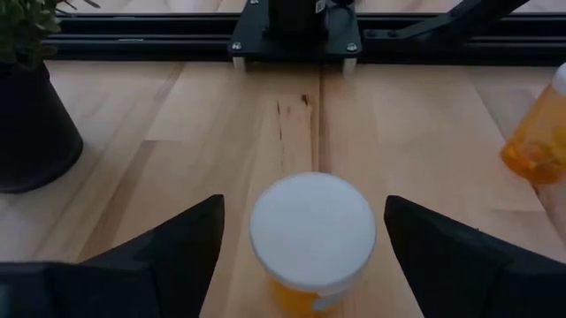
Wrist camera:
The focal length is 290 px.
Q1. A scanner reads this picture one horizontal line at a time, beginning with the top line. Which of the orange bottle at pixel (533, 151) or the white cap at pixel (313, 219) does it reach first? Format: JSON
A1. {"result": "the orange bottle"}

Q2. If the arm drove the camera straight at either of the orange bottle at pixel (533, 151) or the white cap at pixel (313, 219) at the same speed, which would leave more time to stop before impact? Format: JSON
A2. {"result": "the orange bottle"}

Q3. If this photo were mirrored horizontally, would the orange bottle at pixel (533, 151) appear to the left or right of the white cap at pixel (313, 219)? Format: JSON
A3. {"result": "left"}

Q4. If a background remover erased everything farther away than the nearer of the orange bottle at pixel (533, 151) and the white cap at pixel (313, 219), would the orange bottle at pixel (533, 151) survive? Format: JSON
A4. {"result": "no"}

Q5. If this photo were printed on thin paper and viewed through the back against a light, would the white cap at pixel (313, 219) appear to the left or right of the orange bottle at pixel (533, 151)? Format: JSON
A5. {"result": "right"}

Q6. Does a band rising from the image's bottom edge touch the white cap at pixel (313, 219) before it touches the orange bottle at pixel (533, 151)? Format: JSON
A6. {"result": "yes"}

